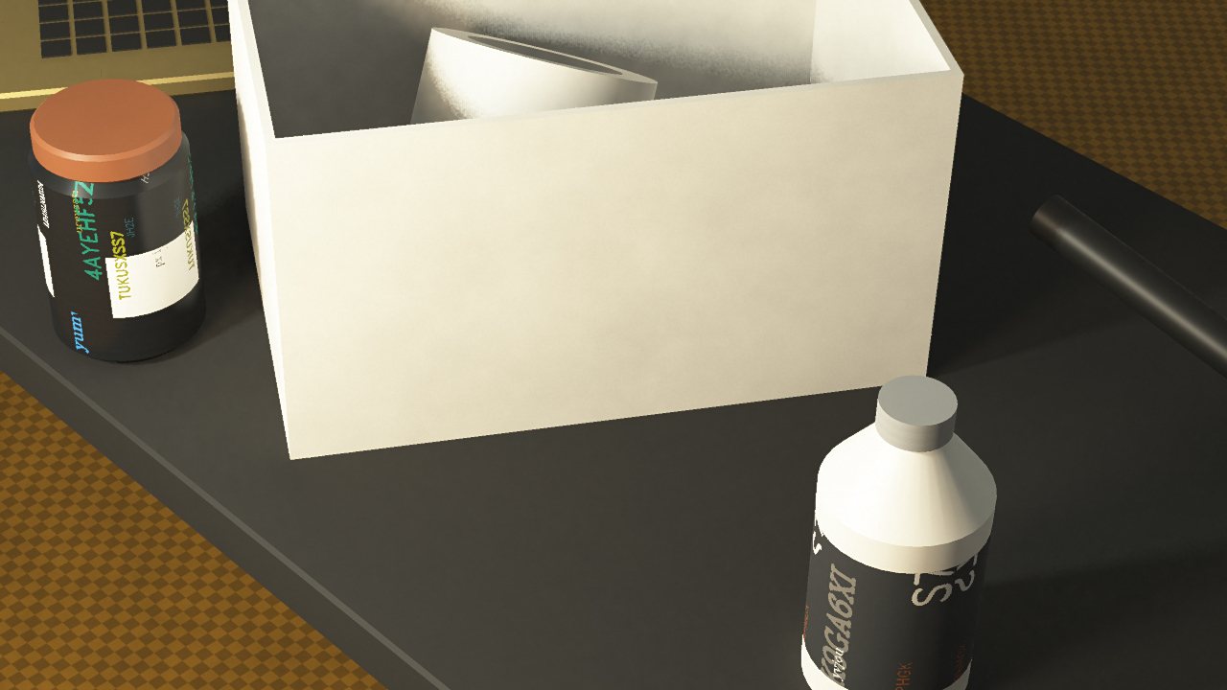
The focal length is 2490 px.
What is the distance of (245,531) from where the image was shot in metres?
1.088

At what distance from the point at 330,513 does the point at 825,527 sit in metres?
0.245

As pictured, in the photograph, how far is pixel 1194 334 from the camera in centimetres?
112.5

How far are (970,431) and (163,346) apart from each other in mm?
379

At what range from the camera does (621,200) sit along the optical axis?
1.074 m

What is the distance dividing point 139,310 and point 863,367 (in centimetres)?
33.7

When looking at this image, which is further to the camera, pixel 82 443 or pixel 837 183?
pixel 82 443

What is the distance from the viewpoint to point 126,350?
116.3 centimetres

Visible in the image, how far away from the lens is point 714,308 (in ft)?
3.681

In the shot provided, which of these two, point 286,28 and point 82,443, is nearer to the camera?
point 286,28

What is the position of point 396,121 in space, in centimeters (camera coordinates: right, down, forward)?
(-11.0, -11.3, 125.8)

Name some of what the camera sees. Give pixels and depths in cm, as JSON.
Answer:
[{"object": "jar", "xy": [117, 219], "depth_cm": 111.7}]

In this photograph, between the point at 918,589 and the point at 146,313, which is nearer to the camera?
the point at 918,589

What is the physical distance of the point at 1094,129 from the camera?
2.525m

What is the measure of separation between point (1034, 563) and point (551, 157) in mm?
273

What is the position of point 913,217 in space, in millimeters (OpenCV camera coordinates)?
(134, -57, 1114)

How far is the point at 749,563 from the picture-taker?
107.7cm

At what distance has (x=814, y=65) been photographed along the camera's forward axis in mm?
1285
